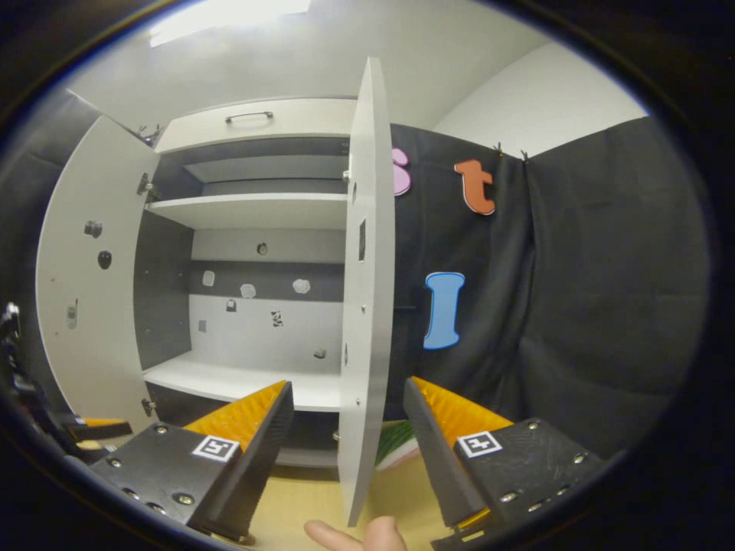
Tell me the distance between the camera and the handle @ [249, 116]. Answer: 407mm
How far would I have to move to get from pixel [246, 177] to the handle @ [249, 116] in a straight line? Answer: 260mm
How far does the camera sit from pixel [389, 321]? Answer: 172mm
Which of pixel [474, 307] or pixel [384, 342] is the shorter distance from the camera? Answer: pixel [384, 342]
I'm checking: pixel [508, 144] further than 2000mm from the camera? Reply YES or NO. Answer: NO
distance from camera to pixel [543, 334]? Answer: 789mm
